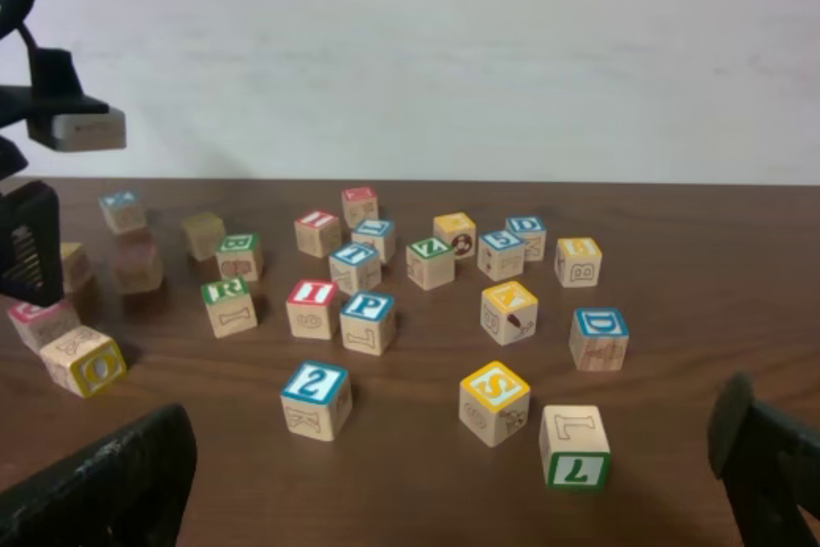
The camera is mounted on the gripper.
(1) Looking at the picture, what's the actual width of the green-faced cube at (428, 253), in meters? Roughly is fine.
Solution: 0.04m
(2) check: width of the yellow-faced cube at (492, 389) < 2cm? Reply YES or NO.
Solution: NO
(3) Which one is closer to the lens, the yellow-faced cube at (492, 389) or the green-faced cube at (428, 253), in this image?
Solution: The yellow-faced cube
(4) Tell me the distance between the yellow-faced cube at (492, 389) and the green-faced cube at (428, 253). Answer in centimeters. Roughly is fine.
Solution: 15cm
